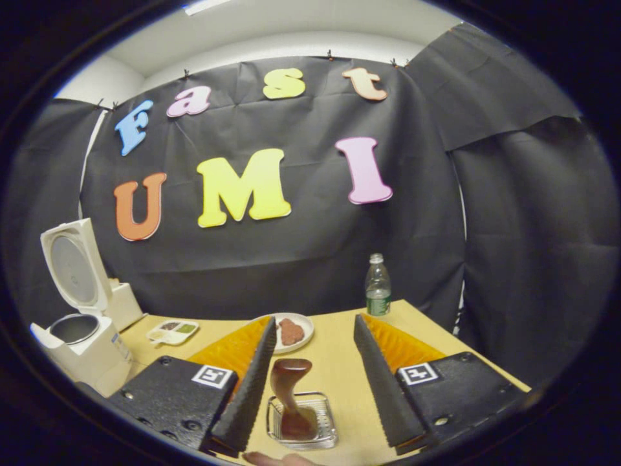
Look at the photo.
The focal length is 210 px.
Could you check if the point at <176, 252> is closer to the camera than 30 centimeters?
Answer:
no
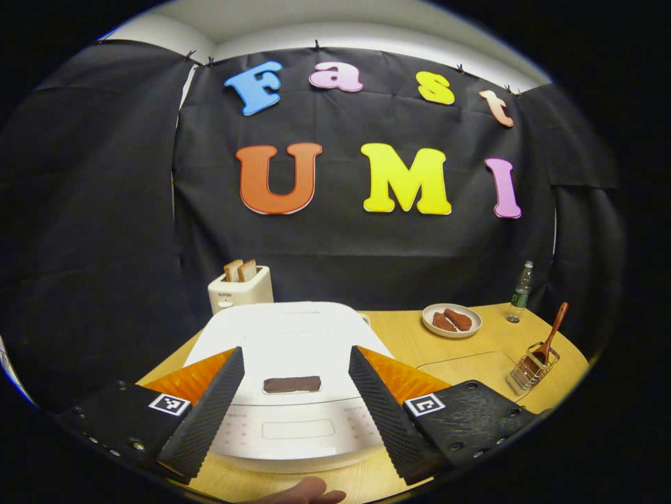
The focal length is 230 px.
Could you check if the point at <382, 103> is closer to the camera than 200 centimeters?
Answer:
yes
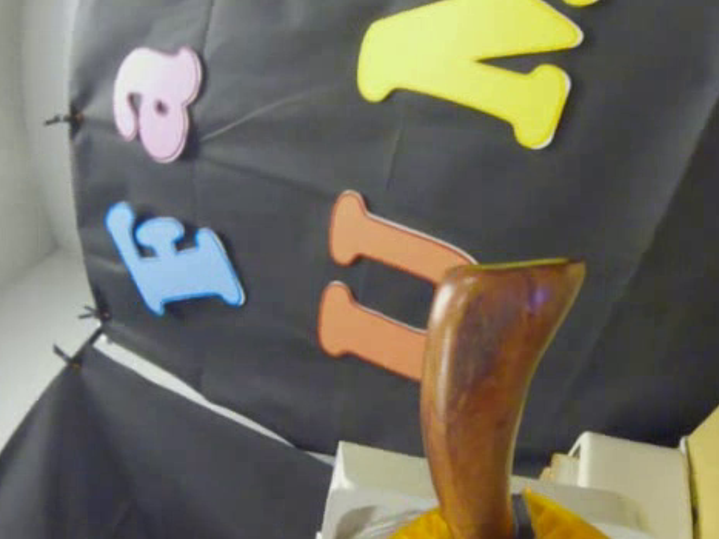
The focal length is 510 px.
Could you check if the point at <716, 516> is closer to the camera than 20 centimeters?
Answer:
no
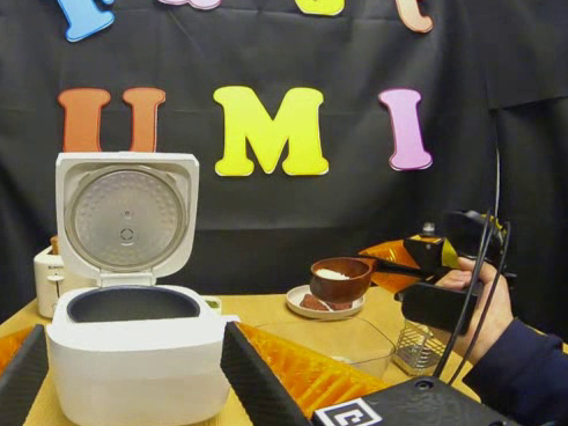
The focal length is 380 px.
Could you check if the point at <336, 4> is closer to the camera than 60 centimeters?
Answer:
no
